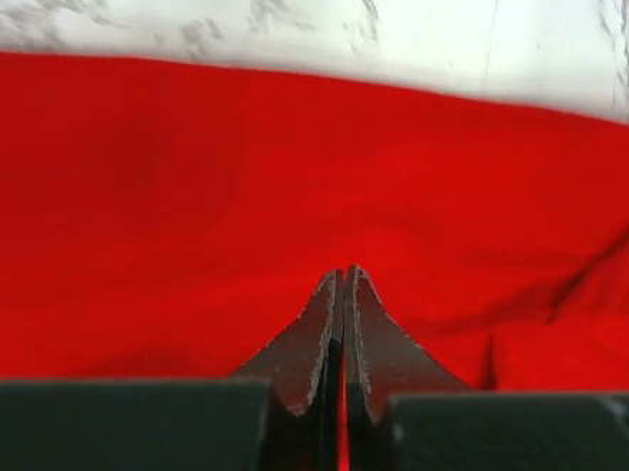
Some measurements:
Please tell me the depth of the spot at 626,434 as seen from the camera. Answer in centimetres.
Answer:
3.1 cm
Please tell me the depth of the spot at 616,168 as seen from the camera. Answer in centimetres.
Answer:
26.4 cm
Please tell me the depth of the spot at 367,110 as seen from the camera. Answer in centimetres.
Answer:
20.6 cm
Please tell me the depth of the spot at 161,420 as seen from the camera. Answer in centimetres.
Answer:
3.4 cm
